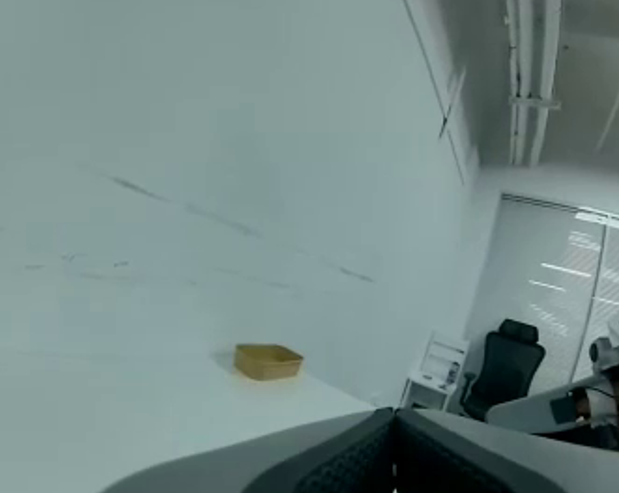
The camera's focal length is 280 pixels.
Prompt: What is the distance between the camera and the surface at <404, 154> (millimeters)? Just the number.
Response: 1285

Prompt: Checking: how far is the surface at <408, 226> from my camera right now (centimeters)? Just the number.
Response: 150.5

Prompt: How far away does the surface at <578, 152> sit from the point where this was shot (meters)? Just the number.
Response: 2.146

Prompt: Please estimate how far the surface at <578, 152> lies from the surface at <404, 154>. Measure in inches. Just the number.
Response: 104.0

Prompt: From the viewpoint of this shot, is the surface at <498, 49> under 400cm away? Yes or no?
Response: yes

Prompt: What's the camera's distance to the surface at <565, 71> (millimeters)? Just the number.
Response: 1949

